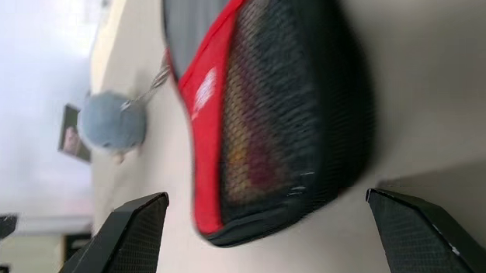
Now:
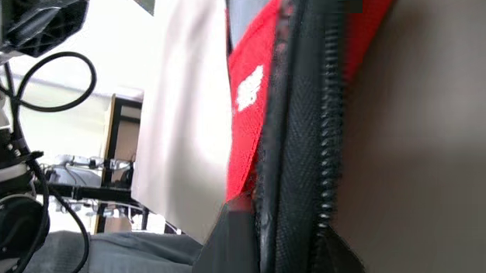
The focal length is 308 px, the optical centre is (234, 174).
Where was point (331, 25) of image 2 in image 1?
moved
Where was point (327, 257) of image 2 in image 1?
out of view
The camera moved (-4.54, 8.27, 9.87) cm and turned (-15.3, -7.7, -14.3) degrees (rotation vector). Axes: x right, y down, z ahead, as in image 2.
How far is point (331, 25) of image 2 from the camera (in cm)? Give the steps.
In image 1: it moved, so can't triangulate
Depth ≈ 6.5 cm
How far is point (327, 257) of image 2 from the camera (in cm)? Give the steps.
In image 1: out of view, so can't triangulate
Depth ≈ 6.2 cm
